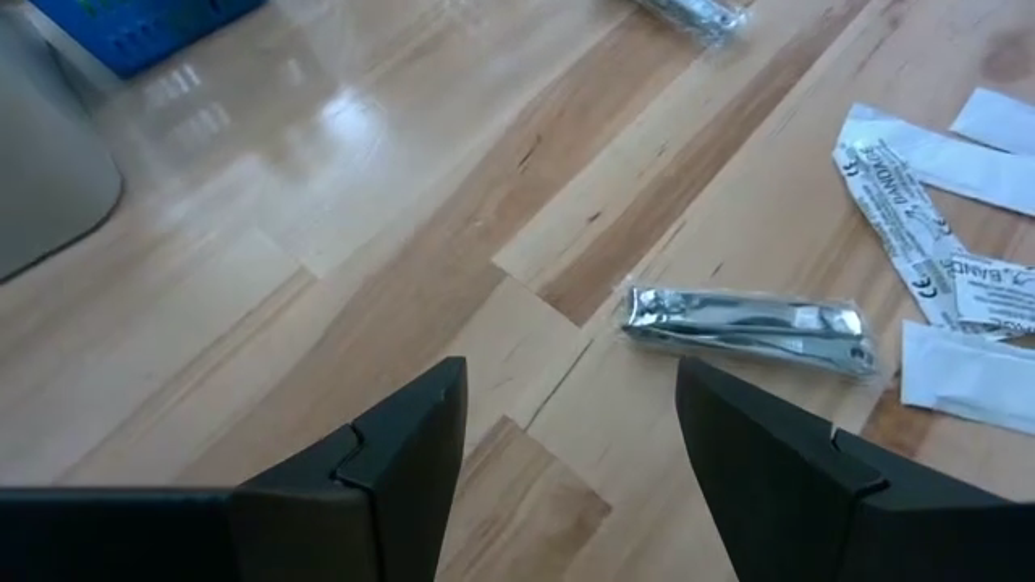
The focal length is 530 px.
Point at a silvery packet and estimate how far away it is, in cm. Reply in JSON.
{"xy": [747, 325], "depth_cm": 17.4}
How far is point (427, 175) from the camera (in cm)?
22.0
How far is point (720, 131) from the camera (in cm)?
22.0
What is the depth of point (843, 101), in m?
0.224
